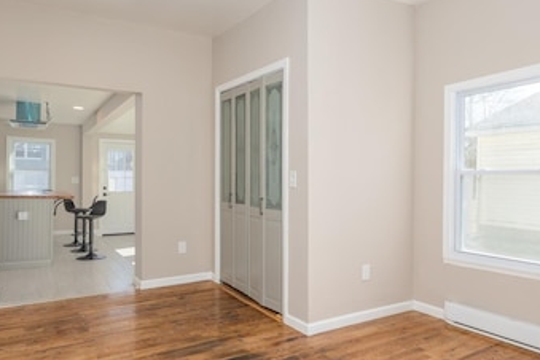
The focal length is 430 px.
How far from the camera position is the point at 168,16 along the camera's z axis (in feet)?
14.1

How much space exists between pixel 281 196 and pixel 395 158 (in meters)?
1.11

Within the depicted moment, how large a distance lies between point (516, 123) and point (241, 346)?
2.69 m

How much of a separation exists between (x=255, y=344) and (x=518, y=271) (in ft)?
6.69

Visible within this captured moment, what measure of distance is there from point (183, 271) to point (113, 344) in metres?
1.71

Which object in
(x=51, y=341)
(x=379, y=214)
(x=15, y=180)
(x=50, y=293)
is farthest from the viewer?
(x=15, y=180)

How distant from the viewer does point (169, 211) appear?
15.6ft

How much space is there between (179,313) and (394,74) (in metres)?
2.90

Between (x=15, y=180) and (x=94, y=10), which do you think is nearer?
(x=94, y=10)

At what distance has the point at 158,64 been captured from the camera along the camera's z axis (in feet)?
15.3

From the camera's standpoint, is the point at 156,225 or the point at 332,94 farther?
the point at 156,225

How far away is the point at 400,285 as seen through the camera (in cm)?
386

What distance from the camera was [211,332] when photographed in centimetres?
338

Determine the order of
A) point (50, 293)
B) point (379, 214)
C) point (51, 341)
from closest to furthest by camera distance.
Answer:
point (51, 341)
point (379, 214)
point (50, 293)

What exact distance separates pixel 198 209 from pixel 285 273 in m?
1.67

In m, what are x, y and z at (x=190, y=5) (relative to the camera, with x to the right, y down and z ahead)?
(-0.74, -1.62, 4.03)

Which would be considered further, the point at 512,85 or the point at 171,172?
the point at 171,172

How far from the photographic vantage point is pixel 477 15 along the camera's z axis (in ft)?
11.3

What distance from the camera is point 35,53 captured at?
4049 mm

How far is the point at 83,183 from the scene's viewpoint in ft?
32.3

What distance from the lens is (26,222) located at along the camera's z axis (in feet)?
19.1

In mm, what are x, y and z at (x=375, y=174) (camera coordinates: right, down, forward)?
(925, -46, 3723)

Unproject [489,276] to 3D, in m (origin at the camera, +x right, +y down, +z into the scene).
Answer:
(1.74, 0.76, 3.32)
